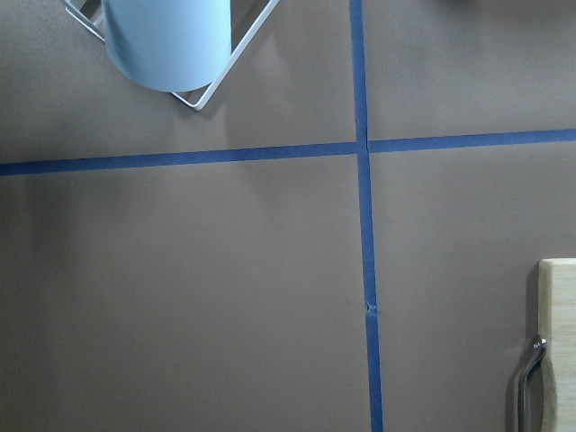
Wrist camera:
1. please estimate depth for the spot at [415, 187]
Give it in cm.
34.3
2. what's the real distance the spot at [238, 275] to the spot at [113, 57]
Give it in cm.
18.6
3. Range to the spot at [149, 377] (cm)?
35.2
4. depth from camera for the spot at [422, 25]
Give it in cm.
33.8
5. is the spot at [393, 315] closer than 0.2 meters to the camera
no
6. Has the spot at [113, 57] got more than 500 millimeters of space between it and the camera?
no
